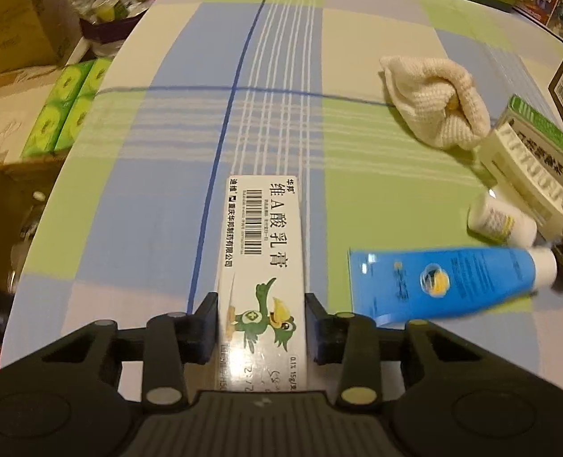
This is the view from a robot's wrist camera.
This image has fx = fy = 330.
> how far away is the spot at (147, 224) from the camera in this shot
19.1 cm
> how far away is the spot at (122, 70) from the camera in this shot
26.3 cm
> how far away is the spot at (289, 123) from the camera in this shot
23.6 cm
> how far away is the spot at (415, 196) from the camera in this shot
21.2 cm
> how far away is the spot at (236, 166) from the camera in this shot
21.5 cm
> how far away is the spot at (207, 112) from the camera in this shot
23.8 cm
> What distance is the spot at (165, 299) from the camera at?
17.1 cm
